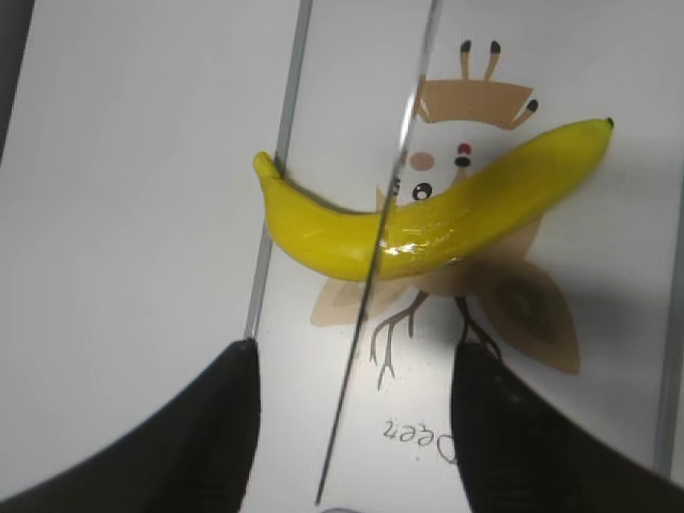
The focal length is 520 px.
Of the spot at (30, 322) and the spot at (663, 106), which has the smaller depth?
That would be the spot at (663, 106).

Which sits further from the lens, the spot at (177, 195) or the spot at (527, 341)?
The spot at (177, 195) is the farther one.

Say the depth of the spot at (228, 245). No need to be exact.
The camera is 32 centimetres from the spot at (228, 245).

